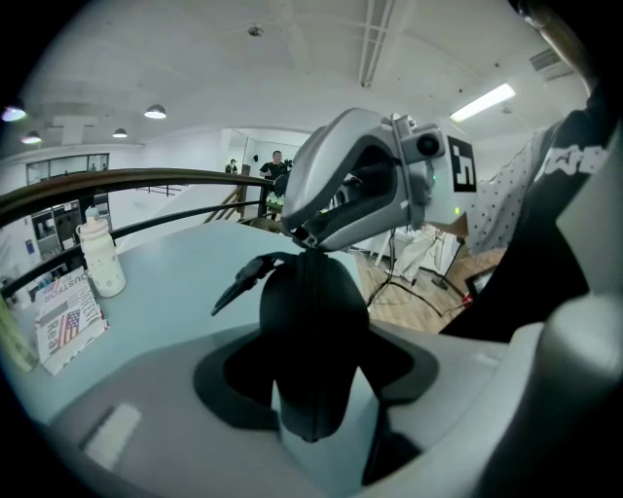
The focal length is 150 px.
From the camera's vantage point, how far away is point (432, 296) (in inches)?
95.88

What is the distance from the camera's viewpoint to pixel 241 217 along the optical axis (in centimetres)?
336.0

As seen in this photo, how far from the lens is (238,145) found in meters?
3.906

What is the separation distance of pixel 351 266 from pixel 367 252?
278.4 cm

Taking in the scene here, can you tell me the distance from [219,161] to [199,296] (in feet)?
14.689

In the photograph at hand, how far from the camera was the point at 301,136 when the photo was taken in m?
3.706

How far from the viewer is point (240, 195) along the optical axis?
3.125 meters

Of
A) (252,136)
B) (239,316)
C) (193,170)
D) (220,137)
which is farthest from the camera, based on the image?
(252,136)

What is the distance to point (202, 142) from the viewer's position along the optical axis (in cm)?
289.8

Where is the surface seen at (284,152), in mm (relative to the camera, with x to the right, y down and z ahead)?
(-1060, -3260, 4354)

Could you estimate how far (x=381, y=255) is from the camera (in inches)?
103.72

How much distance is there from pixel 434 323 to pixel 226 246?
281.0 cm

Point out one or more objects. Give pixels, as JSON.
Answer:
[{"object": "case", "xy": [311, 340]}, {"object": "black strap", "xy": [243, 282]}]

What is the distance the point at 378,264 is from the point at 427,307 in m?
1.218

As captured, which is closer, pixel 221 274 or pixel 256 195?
pixel 221 274

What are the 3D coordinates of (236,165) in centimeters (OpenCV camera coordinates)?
(-268.3, -278.9, 417.0)

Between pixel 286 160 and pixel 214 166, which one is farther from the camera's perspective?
pixel 286 160

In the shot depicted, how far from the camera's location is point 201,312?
0.252 m
